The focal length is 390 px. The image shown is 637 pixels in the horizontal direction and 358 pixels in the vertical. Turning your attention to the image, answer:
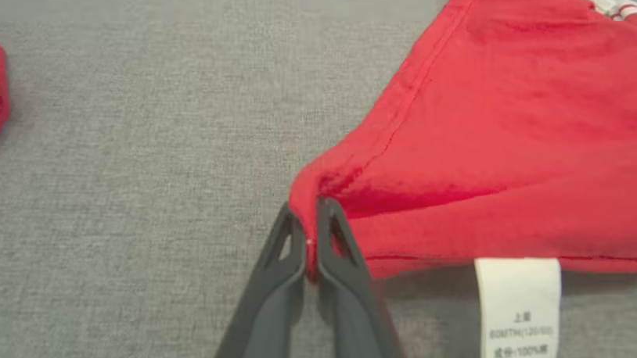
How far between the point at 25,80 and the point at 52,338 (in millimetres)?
144

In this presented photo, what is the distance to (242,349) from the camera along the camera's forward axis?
62 millimetres

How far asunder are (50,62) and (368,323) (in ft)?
0.72

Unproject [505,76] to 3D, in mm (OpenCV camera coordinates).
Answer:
(102, -56, 213)

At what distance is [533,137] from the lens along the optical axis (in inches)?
7.18

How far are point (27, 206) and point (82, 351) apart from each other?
0.07 m

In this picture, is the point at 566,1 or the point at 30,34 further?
the point at 566,1

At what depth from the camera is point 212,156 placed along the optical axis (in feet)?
0.54

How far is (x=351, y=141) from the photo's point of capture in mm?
168

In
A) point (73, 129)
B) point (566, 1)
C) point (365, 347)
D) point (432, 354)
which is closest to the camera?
point (365, 347)

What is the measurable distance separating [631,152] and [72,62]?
279 mm

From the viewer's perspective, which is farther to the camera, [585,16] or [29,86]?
[585,16]

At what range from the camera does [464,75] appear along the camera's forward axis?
21.2cm

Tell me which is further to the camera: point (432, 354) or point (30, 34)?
point (30, 34)

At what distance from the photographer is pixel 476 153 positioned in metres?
0.17

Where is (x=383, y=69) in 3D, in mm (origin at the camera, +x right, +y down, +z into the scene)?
(37, -62, 220)

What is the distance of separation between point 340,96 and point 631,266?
140 millimetres

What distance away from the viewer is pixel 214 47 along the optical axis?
0.22 metres

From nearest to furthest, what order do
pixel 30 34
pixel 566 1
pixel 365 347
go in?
pixel 365 347
pixel 30 34
pixel 566 1

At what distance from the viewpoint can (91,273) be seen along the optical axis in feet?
0.41

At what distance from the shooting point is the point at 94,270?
0.415ft

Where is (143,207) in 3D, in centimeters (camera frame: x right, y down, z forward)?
(-6.8, 1.1, 14.4)

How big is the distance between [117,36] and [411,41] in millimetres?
180
